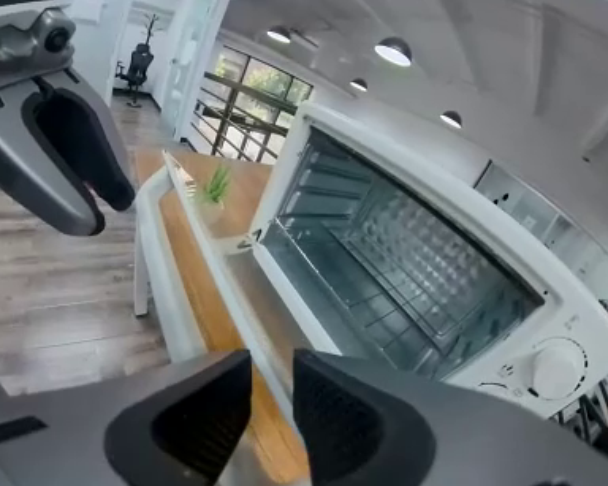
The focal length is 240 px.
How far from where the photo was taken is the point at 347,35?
381.4 centimetres

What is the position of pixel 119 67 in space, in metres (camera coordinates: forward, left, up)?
(2.930, 3.242, 3.201)

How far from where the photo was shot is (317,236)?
501 mm

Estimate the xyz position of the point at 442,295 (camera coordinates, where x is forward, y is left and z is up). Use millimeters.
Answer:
(417, -258, -97)

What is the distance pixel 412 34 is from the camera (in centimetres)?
314.2

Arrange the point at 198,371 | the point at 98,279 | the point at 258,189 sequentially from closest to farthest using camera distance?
the point at 198,371 → the point at 258,189 → the point at 98,279

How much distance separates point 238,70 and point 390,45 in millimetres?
3893

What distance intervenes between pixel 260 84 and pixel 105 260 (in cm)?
565.2

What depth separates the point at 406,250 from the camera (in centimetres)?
46.7

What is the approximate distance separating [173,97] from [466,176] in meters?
5.78

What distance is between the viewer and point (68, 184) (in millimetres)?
90

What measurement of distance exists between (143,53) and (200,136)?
2267 mm

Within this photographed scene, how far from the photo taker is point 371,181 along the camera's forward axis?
470 mm

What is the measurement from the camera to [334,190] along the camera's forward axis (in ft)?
1.38

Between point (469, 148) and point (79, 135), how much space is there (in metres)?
6.10

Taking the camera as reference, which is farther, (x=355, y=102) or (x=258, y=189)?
(x=355, y=102)

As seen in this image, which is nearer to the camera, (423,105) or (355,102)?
(423,105)

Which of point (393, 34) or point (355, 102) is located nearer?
point (393, 34)

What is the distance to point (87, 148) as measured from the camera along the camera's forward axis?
125 millimetres

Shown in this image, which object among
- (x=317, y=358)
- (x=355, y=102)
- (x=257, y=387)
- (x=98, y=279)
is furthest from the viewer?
(x=355, y=102)

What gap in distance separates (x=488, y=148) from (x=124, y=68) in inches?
285.95

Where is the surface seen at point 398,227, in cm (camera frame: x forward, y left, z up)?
(47.5, -19.1, 3.1)

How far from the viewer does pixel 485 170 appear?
4.36 m
